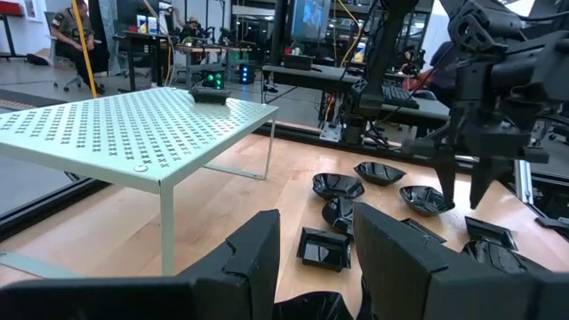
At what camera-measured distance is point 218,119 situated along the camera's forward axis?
1.207 ft

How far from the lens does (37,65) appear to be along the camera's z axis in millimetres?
4722

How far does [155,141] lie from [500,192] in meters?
0.692

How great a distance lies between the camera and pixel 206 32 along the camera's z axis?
4116 millimetres

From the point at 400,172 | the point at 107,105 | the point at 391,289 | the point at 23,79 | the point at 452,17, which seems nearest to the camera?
the point at 391,289

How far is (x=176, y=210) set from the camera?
1.338 ft

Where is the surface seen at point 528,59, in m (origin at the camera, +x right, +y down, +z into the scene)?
(0.280, -0.120, 0.329)

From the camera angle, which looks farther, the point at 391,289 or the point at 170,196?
the point at 170,196

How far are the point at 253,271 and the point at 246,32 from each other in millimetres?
4566

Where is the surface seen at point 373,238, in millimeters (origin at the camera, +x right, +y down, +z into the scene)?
(26, 22, 84)

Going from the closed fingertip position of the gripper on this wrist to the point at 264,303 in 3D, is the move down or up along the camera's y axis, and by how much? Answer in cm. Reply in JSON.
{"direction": "down", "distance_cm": 1.8}

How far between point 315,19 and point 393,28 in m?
0.616

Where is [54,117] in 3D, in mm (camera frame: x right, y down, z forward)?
(-240, -47, 295)

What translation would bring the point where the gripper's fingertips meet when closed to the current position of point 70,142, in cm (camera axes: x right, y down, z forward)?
(-19.4, -3.7, 13.3)

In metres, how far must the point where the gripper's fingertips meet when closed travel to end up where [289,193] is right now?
0.387

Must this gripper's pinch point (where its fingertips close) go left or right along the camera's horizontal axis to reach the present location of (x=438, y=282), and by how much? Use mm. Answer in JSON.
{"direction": "right", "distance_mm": 19}

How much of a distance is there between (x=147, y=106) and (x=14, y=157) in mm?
177

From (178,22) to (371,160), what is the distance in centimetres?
429.8

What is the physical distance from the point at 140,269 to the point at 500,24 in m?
0.535

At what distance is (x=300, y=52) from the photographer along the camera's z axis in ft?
3.796

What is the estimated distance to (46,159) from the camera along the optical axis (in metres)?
0.219

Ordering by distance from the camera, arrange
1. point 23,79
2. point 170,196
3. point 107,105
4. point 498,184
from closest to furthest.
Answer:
1. point 170,196
2. point 107,105
3. point 498,184
4. point 23,79

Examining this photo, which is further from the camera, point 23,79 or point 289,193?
point 23,79

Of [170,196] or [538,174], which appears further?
[538,174]

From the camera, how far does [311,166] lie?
2.027 feet

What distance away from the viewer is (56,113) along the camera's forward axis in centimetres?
30.7

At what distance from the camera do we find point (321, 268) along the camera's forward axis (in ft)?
1.098
